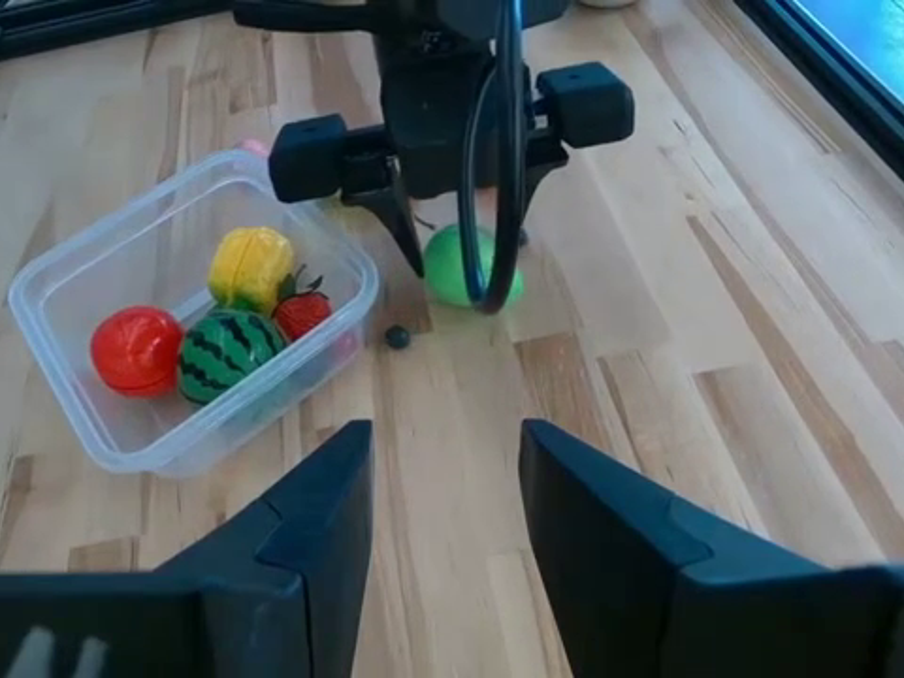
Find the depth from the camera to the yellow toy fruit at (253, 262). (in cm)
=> 37.7 cm from the camera.
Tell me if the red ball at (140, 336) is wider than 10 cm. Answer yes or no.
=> no
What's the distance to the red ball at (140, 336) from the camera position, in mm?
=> Looks like 344 mm.
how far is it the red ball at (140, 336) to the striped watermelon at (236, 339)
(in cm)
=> roughly 5.7 cm
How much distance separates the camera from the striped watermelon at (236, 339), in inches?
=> That's 13.2 in.
